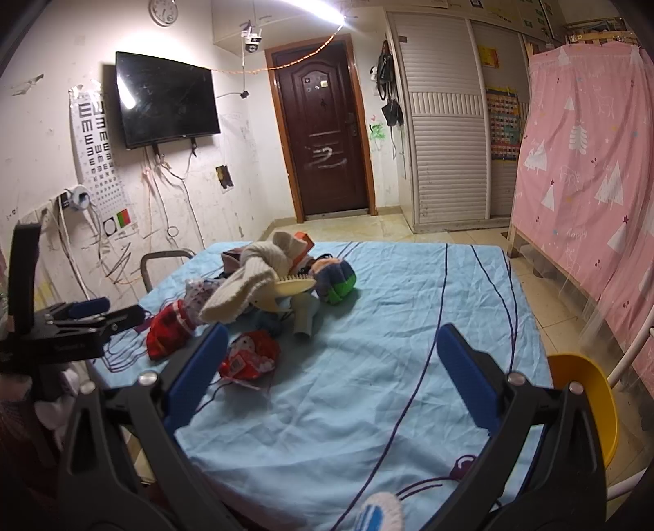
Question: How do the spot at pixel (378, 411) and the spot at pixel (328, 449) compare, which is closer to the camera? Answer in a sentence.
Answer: The spot at pixel (328, 449) is nearer.

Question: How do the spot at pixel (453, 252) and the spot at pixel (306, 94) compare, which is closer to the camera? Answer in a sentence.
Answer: The spot at pixel (453, 252) is nearer.

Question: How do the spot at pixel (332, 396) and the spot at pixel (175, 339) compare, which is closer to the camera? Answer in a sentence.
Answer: The spot at pixel (332, 396) is nearer.

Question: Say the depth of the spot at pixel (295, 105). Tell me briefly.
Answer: Roughly 2349 mm.

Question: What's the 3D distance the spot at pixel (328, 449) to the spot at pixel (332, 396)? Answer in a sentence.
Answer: It comes to 50 mm.

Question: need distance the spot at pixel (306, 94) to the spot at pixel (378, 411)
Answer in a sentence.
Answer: My estimate is 2848 mm.

